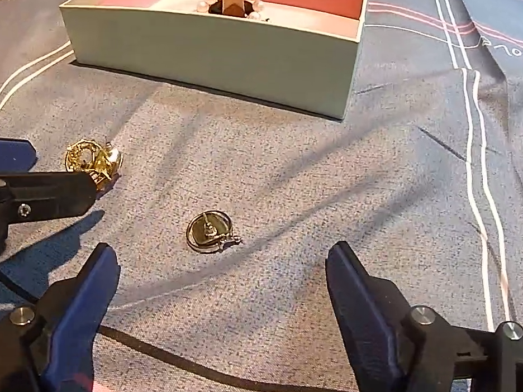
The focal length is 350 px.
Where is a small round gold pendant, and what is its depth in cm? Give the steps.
Position in the image: (210, 233)
Opposite edges: (186, 242), (232, 223)
Size in the image = √((232 − 186)² + (242 − 223)²) = 50 px
True size ≈ 2.0 cm
Distance from the camera = focal length × true size / size in the image = 350 × 2.0 / 50 = 14.0 cm
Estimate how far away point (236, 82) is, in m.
0.19
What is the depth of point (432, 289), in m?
0.10
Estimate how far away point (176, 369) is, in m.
0.09
